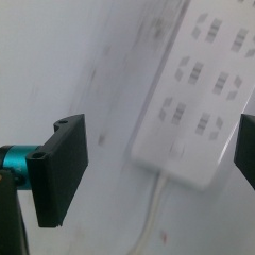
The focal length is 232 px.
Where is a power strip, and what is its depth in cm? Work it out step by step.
Position in the image: (205, 90)
Endpoints: (167, 58), (248, 96)
Size in pixels = √((248 − 167)² + (96 − 58)²) = 89 px
Actual size ≈ 8.3 cm
Distance from the camera = focal length × actual size ÷ size in pixels = 232 × 8.3 ÷ 89 = 21.6 cm
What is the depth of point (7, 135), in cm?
29.0
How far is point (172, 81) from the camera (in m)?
0.223
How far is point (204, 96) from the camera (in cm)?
21.9
